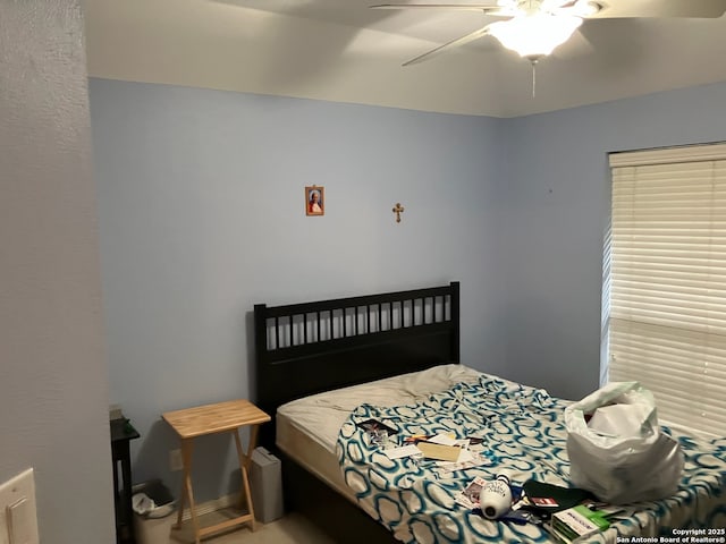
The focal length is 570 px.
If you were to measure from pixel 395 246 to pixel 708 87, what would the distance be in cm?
213

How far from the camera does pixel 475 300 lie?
454cm

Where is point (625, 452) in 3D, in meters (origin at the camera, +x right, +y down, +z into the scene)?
(1.01, 0.69, 2.17)

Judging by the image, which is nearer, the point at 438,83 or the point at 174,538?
the point at 174,538

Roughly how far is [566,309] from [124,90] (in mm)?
3279

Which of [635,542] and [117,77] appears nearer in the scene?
[635,542]

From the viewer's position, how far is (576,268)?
4.14 meters

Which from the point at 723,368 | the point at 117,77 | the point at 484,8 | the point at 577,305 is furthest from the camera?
the point at 577,305

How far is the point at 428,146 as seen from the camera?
415 cm

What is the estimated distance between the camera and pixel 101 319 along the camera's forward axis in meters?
0.89

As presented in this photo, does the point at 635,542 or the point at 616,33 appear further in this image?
the point at 616,33

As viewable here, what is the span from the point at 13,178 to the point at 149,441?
2744mm

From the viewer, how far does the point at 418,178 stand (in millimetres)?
4121

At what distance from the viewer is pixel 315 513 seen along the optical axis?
3059mm

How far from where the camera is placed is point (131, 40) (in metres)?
2.72

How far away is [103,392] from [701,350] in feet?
12.0

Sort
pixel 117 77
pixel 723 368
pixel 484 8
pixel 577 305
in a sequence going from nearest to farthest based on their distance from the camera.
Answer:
1. pixel 484 8
2. pixel 117 77
3. pixel 723 368
4. pixel 577 305

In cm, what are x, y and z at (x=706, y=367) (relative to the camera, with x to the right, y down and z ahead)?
(213, 60, 353)

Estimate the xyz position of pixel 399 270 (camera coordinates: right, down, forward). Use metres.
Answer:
(0.27, -0.01, 4.10)

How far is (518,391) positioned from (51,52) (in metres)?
3.24

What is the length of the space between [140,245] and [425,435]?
1.83m

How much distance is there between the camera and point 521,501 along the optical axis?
2.26 meters

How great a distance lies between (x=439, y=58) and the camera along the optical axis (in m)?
3.60
